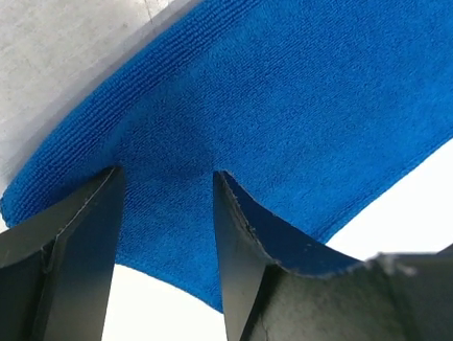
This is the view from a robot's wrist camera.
lateral move to align with the blue cloth seen at (361, 42) - Right: 7.2 cm
the blue cloth seen at (361, 42) forward offset from the gripper tips along the gripper's axis - 4.0 cm
